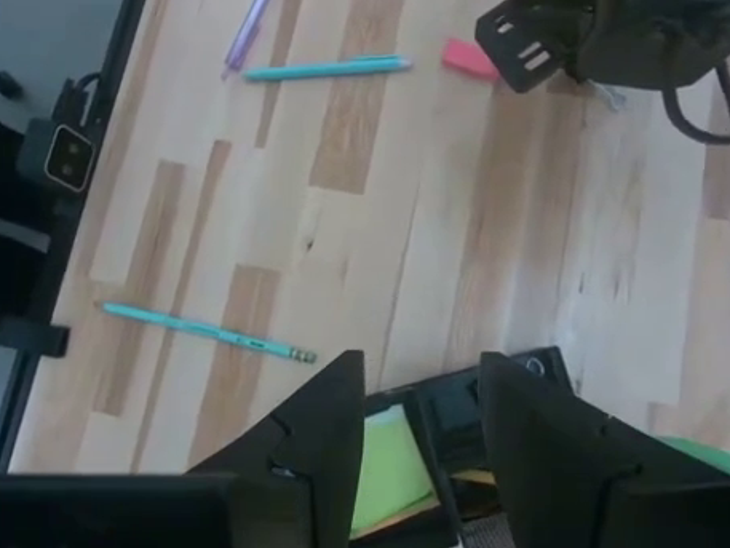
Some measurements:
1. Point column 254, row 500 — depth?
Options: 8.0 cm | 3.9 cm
3.9 cm
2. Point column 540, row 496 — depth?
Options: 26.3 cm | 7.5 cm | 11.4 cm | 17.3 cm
7.5 cm
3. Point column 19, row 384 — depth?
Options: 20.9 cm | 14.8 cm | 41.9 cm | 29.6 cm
41.9 cm
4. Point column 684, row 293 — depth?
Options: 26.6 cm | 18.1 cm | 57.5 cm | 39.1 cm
39.1 cm
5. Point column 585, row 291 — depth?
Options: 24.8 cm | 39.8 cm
39.8 cm
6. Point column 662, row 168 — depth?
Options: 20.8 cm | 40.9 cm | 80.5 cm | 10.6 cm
40.9 cm
